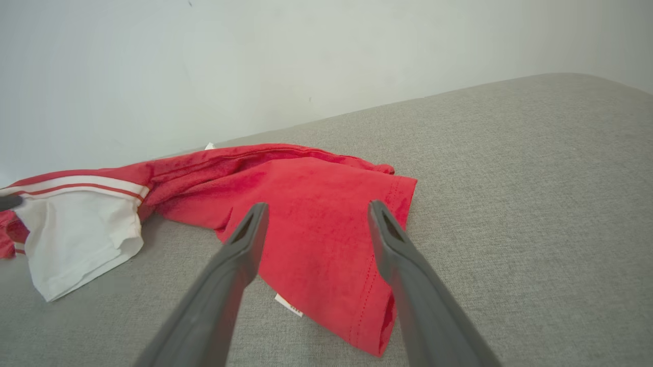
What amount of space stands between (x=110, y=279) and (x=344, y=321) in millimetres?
242

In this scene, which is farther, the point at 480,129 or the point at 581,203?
the point at 480,129

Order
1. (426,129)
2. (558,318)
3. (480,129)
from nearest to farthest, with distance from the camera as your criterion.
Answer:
(558,318) < (480,129) < (426,129)

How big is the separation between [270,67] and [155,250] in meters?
0.464

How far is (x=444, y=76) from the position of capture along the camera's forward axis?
0.529m

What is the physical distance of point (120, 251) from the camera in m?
0.247

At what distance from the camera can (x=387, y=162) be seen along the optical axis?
261 mm

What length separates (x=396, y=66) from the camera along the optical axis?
20.72 inches

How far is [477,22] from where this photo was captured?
1.531 ft

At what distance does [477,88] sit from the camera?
0.372m

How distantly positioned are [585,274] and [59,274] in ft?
1.509

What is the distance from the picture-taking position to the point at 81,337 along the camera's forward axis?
7.95 inches

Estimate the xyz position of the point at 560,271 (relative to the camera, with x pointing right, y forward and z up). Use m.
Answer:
(0.142, 0.146, -0.042)

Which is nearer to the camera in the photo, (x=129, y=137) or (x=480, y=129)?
(x=480, y=129)

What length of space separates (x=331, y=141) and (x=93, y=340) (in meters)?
0.310

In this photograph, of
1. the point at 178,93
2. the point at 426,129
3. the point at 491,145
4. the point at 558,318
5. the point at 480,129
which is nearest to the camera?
the point at 558,318

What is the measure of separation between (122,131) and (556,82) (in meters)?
0.960

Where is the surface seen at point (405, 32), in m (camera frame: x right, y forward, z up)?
(0.157, 0.489, 0.341)

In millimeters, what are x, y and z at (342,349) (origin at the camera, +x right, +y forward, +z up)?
(9, 149, -89)

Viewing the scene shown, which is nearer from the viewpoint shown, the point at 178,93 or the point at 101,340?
the point at 101,340

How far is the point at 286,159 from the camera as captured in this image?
25.0 centimetres

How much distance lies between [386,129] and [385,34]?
302 millimetres

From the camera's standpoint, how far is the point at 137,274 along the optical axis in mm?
232
